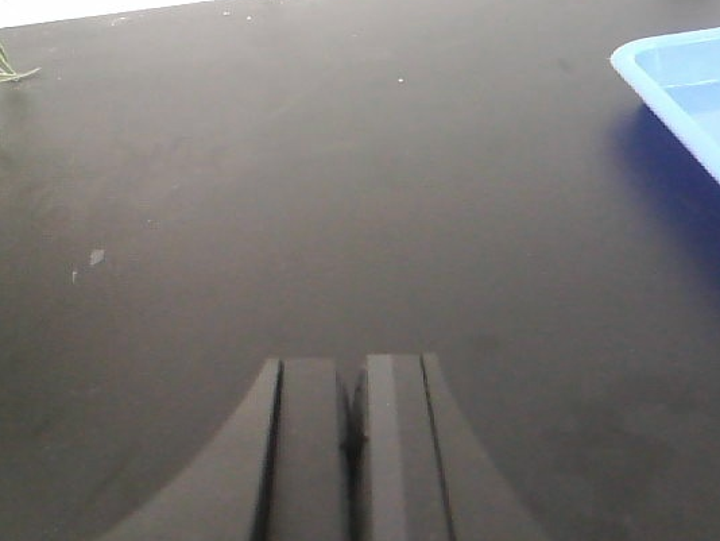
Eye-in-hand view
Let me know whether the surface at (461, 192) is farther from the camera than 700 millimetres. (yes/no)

no

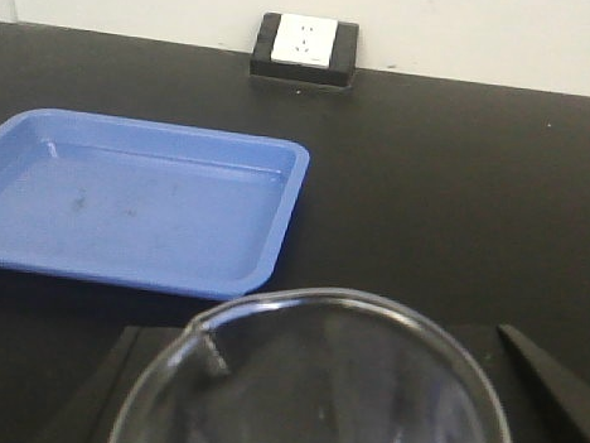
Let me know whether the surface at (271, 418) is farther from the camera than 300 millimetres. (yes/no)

no

